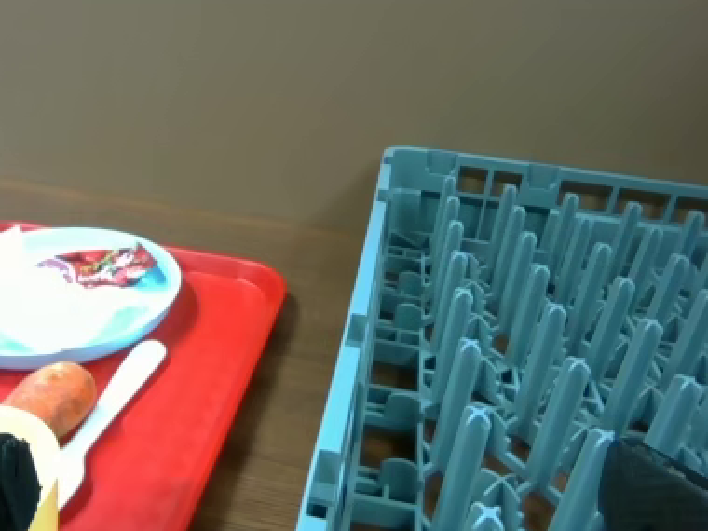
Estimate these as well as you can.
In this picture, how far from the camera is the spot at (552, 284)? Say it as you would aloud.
Five hundred fifty-seven millimetres.
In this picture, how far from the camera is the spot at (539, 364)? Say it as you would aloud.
Three hundred sixty-two millimetres.
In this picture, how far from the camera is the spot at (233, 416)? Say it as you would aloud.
Three hundred forty-nine millimetres.
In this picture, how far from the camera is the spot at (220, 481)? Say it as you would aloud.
Three hundred twenty-six millimetres.
